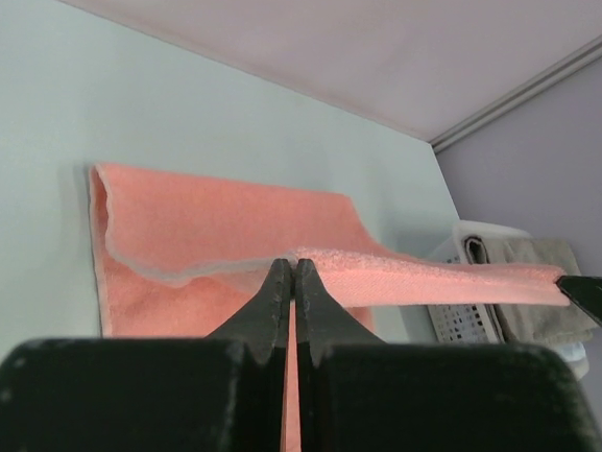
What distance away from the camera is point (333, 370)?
0.113 feet

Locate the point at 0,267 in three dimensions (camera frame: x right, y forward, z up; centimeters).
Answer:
(-21.8, 29.2, -3.0)

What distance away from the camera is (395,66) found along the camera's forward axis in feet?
2.178

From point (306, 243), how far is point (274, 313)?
411 mm

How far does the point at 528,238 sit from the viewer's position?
0.762 meters

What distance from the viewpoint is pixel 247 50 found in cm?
55.6

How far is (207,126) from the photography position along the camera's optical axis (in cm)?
48.5

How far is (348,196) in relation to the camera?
2.009 feet

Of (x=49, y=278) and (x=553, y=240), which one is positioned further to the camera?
(x=553, y=240)

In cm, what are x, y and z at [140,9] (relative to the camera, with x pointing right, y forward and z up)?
(-18.6, 46.3, 25.0)

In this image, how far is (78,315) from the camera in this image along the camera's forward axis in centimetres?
31.4

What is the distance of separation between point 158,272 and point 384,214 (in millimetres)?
418

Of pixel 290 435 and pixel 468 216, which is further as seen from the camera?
pixel 468 216

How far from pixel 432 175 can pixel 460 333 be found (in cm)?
38.6

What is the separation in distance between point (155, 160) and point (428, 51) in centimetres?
47.2

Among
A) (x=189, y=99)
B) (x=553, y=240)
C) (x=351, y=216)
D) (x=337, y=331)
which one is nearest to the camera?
(x=337, y=331)

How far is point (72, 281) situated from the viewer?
0.321 m

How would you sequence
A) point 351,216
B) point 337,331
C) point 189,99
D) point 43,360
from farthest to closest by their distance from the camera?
point 351,216, point 189,99, point 337,331, point 43,360

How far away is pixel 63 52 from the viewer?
39.6 centimetres

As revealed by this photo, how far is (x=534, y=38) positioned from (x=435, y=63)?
0.579 feet

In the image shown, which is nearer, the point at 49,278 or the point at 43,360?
the point at 43,360

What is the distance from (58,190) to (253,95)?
30.9 cm

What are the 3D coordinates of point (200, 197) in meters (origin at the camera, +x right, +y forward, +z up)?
(-0.105, 0.427, 0.030)
